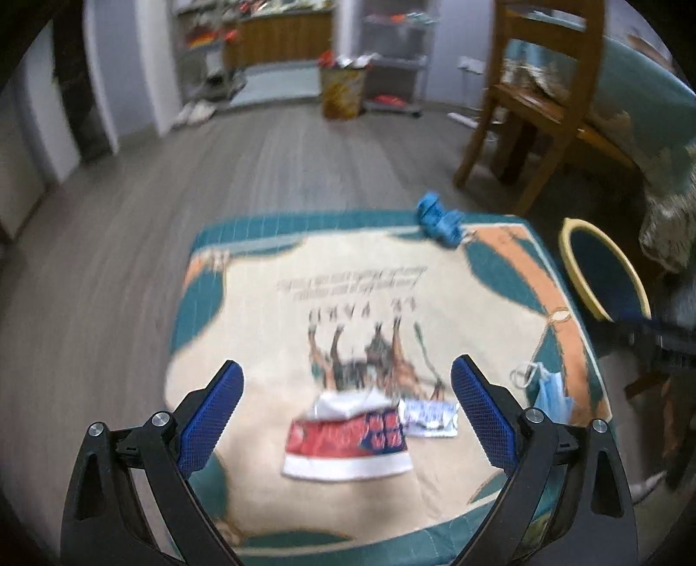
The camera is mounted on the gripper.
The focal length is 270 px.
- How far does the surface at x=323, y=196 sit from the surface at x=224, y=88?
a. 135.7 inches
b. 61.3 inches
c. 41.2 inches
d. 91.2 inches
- b.
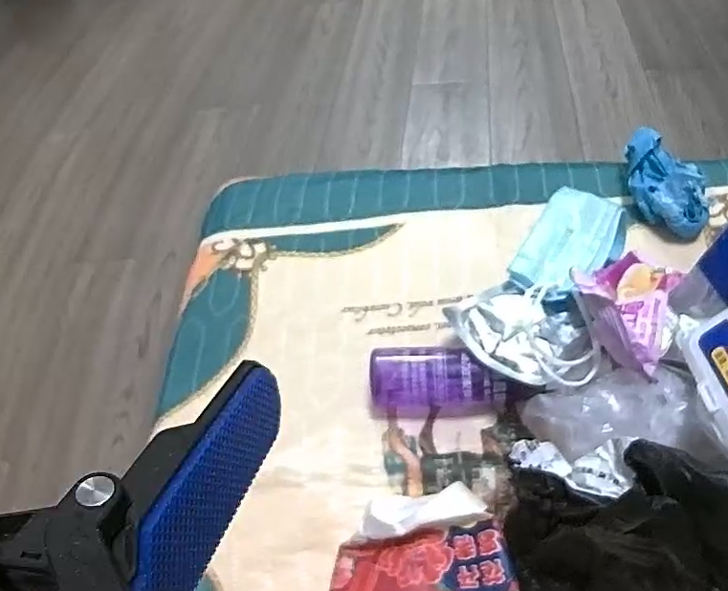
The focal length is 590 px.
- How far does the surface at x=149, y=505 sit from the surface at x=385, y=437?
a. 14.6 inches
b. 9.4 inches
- b.
